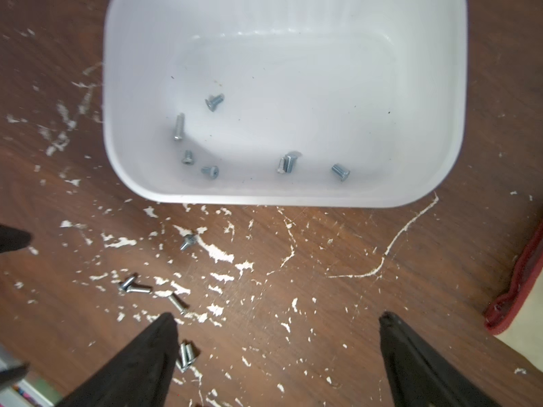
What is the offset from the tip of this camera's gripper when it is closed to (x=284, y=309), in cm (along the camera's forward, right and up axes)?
(12.7, 1.1, -4.7)

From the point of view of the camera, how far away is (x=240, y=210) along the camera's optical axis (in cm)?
22.4

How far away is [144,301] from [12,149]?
211 mm

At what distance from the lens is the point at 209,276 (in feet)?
0.76

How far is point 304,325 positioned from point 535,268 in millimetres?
193

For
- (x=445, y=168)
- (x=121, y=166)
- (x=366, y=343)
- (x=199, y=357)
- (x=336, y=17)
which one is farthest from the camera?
(x=199, y=357)

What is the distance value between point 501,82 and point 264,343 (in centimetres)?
30.8

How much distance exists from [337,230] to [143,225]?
7.68 inches

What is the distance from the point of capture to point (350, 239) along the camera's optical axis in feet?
0.70

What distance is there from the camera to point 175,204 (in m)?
0.23

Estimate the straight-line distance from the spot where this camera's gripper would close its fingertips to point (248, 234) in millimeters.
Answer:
132

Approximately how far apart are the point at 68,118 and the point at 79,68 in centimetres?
5.0

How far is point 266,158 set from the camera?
0.709 ft

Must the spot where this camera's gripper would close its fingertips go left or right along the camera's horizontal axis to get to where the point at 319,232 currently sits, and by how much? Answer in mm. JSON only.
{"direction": "right", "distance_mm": 44}

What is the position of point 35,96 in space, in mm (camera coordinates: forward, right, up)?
(245, -252, 106)

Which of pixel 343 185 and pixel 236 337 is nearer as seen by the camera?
pixel 343 185

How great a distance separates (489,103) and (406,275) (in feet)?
0.52

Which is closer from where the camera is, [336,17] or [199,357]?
[336,17]

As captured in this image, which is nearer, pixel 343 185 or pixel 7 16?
pixel 343 185

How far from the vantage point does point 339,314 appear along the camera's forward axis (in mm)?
217

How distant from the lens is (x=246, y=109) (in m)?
0.22

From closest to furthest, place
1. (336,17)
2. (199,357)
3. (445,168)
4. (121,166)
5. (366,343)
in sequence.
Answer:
(445,168)
(121,166)
(336,17)
(366,343)
(199,357)

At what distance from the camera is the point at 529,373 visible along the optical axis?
199 mm

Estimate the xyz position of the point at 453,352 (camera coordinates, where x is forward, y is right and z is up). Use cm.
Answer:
(20.6, 16.5, -12.6)

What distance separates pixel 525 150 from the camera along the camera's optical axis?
0.19 meters

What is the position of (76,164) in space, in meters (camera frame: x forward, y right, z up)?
(0.243, -0.205, 0.038)

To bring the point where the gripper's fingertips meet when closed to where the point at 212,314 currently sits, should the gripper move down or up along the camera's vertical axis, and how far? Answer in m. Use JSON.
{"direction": "down", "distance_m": 0.055}
